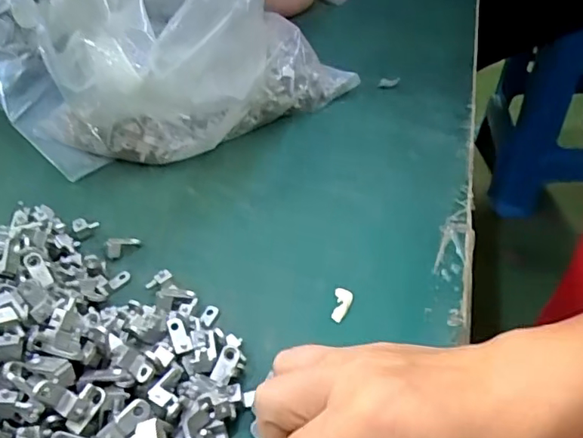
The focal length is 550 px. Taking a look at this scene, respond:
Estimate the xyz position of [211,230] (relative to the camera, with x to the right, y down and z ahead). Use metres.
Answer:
(-0.057, 0.008, 0.390)

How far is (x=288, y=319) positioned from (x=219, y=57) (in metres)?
0.19

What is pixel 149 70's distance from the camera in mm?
335

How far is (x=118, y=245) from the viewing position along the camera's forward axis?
1.229ft

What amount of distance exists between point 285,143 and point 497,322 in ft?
3.34

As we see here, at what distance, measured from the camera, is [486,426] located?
0.21m

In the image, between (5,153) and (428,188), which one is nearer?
(428,188)

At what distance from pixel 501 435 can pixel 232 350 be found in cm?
14.4

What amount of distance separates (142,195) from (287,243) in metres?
0.13

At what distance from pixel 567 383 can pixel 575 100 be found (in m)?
1.35

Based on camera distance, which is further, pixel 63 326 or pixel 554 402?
pixel 63 326

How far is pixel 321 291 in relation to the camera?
341 mm

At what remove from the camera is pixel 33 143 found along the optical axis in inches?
19.71

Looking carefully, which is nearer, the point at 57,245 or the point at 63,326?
the point at 63,326

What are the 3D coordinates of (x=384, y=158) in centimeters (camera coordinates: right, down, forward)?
(7.3, -4.8, 43.2)

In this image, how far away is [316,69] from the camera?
0.49 meters

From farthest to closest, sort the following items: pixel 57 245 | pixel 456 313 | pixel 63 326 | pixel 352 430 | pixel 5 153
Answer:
pixel 5 153 → pixel 57 245 → pixel 456 313 → pixel 63 326 → pixel 352 430

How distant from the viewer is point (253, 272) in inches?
14.11

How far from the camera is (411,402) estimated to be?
210mm

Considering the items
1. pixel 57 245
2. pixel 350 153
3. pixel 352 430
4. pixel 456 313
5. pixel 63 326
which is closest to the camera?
pixel 352 430

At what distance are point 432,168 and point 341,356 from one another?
21.2 centimetres

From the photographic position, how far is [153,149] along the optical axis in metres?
0.45

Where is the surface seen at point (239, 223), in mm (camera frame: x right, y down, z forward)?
(-38, 3, 393)
